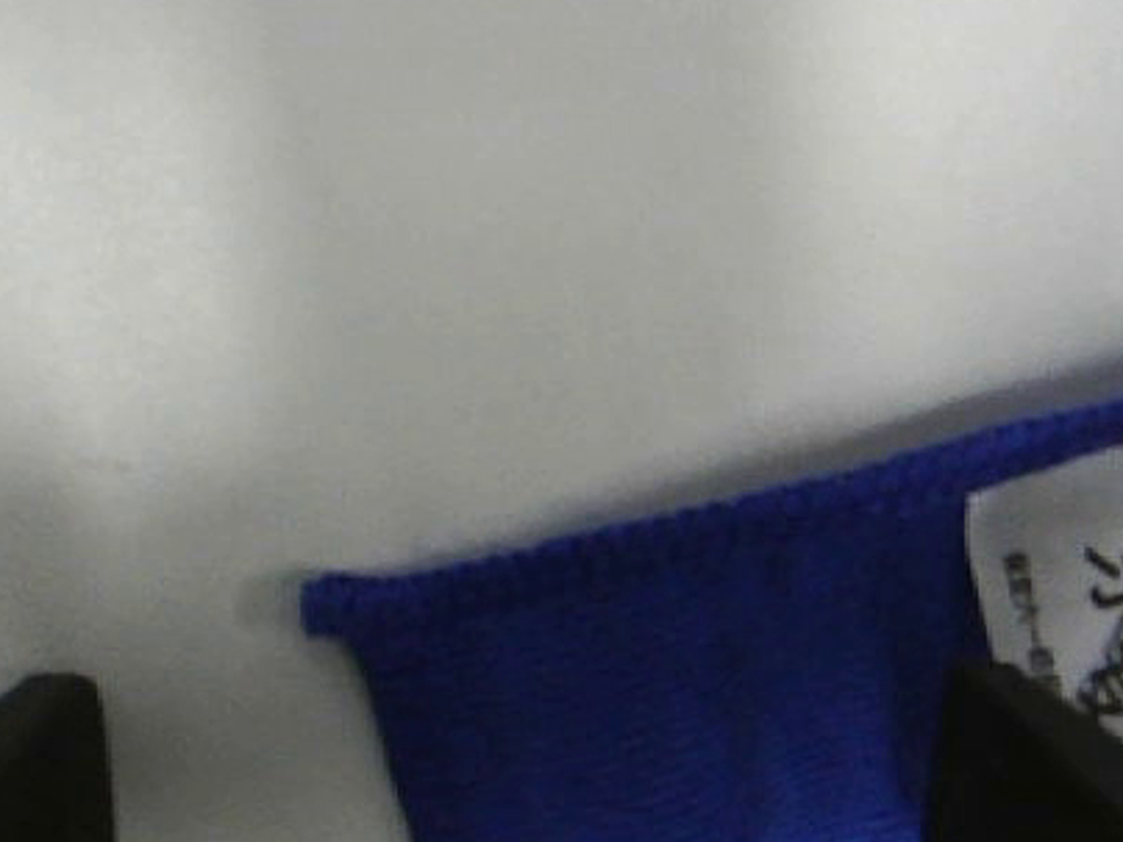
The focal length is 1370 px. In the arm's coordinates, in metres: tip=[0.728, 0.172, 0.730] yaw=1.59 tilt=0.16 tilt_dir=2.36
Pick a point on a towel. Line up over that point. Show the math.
Towel: at (746, 807)
Where the gripper would land: (513, 769)
Gap right in the picture ≈ 0.021 m
Gap up in the picture ≈ -0.003 m
Picture right, in the arm's axes = (cos(yaw), sin(yaw)) = (cos(1.59), sin(1.59)) = (-0.019, 1.000)
Picture up, in the arm's axes = (-sin(yaw), cos(yaw)) = (-1.000, -0.019)
Move = gap right × picture right + gap up × picture up = 0.021 × (-0.019, 1.000) + (-0.003) × (-1.000, -0.019) = (0.003, 0.021) m
Goal = tip + move = (0.728, 0.172) + (0.003, 0.021) = (0.731, 0.193) m
Length of the move = √(0.003² + 0.021²) = 0.021 m
Lined up already (within 0.02 m)? 0.021 ≥ 0.02, so no
